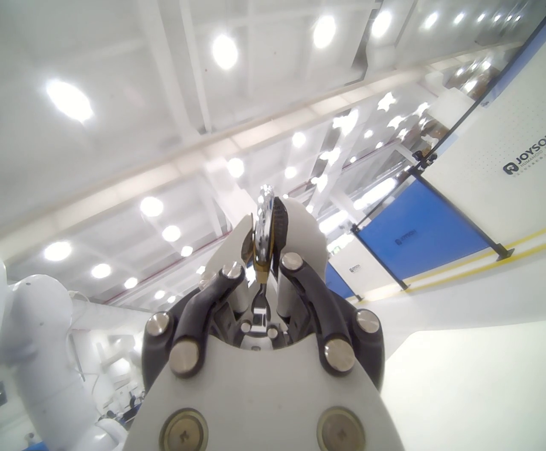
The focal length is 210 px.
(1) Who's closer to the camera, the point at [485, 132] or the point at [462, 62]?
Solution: point at [485, 132]
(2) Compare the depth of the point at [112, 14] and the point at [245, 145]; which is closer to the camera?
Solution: point at [112, 14]
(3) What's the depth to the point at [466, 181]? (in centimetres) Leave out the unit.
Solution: 176
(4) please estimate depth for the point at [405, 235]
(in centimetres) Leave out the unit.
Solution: 262
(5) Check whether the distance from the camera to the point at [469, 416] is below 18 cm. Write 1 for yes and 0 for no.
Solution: 0
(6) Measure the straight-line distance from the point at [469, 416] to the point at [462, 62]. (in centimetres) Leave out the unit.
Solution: 768
